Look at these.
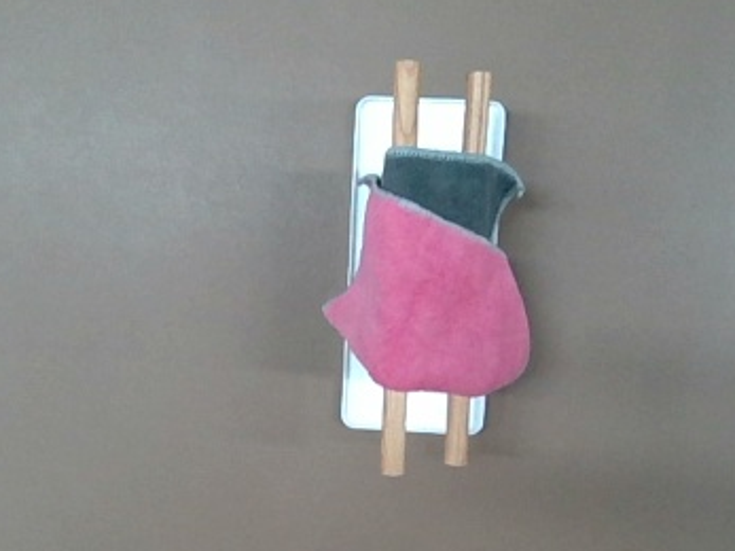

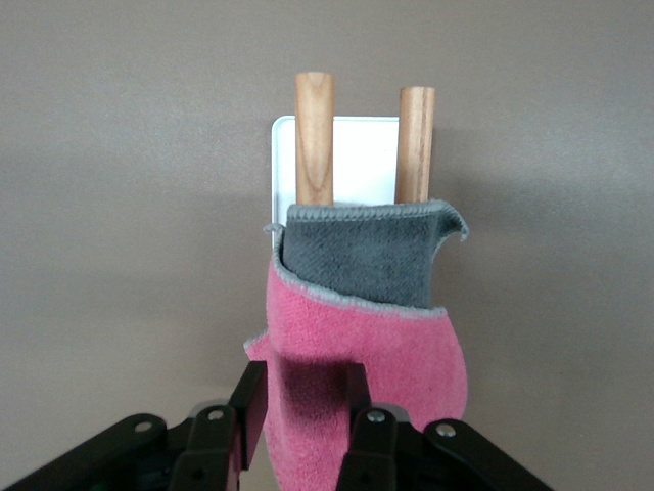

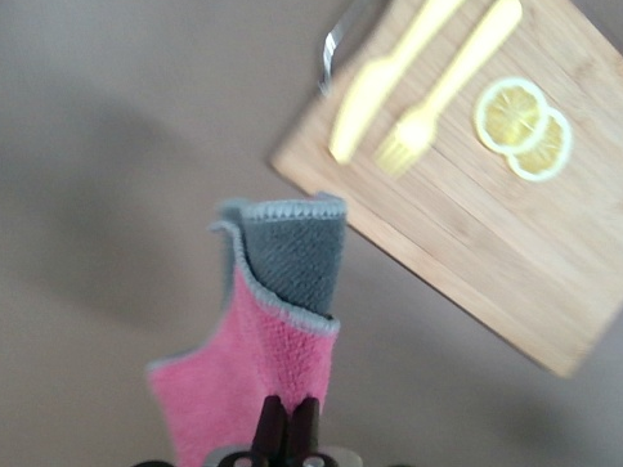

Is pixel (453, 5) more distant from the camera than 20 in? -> No.
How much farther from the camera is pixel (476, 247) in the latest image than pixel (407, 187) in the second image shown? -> 9.3 in.
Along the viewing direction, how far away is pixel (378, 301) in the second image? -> Approximately 6.8 in.
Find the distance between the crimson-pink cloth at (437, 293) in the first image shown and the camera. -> Approximately 18.9 in.
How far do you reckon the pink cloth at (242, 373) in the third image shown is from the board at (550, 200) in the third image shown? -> Approximately 13.3 in.
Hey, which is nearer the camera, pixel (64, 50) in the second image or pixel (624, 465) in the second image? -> Pixel (64, 50) in the second image.
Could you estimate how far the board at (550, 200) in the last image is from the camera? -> Approximately 16.3 in.
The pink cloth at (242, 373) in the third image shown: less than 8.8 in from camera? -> Yes.
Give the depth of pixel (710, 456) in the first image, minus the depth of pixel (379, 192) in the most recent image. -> 8.6 in.
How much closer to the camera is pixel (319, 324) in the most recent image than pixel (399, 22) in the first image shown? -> 17.8 in.
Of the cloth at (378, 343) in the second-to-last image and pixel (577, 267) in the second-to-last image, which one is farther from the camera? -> Pixel (577, 267) in the second-to-last image.
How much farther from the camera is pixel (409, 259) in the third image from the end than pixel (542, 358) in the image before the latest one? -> 7.0 in.
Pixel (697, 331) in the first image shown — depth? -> Approximately 23.7 in.
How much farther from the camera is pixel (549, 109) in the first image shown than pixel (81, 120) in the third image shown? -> 10.0 in.
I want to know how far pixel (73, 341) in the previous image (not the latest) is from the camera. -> Approximately 11.9 in.
